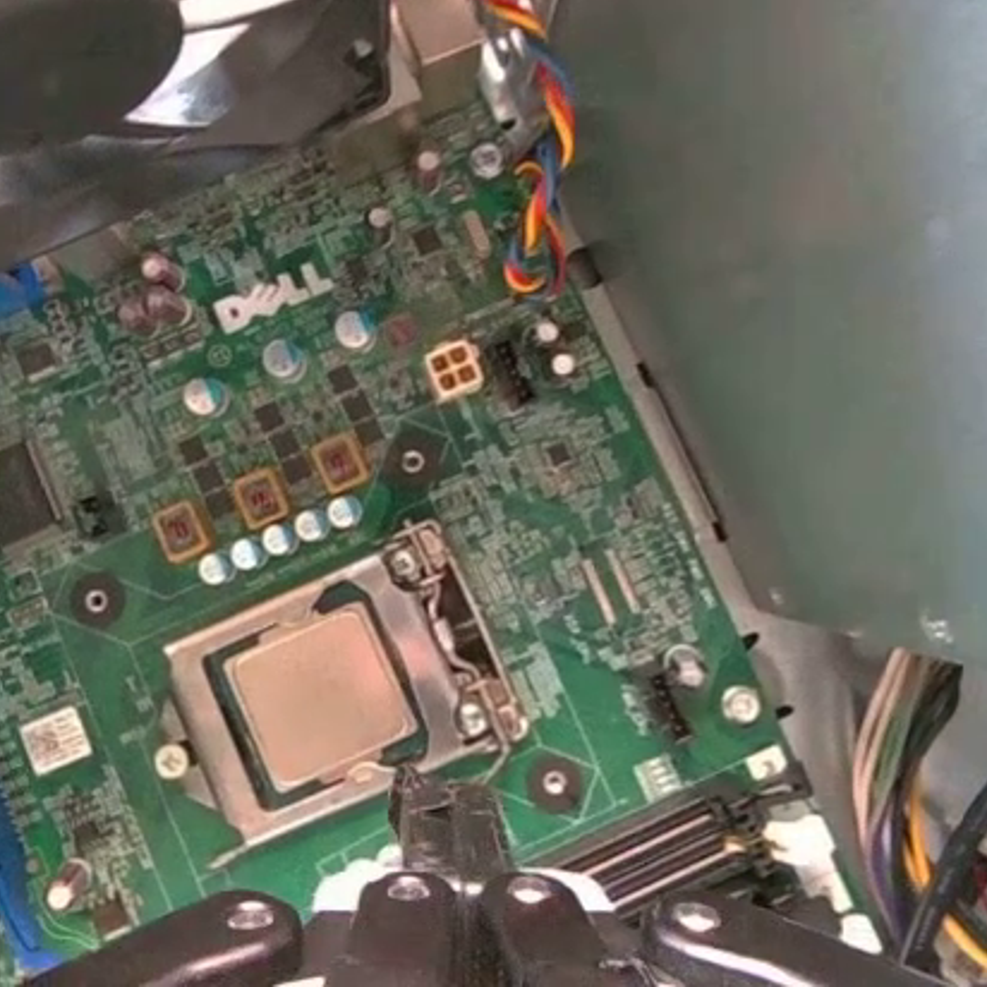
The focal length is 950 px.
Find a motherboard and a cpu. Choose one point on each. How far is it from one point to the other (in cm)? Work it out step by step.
Motherboard: pixel (99, 533), depth ≈ 20.6 cm
Cpu: pixel (315, 695), depth ≈ 19.8 cm
Difference across the image ≈ 5.8 cm
Depth difference = 20.6 − 19.8 = 0.8 cm
Straight-line distance = √(difference across the image² + depth difference²) = √(5.8² + 0.8²) = 5.9 cm
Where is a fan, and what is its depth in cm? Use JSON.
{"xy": [3, 32], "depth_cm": 10.4}
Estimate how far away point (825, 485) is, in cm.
15.7
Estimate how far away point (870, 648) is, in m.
0.213
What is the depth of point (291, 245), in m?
0.214
